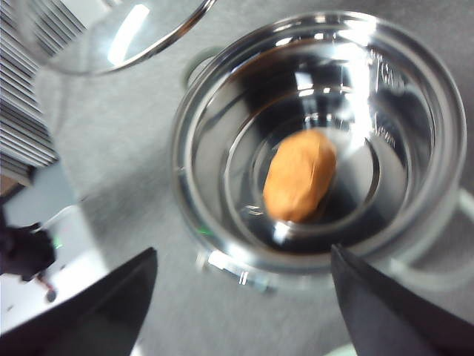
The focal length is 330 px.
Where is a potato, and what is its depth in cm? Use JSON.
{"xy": [301, 170], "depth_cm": 29.5}
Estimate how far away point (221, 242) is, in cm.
26.8
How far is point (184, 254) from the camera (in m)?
0.414
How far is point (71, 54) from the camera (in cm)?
62.5
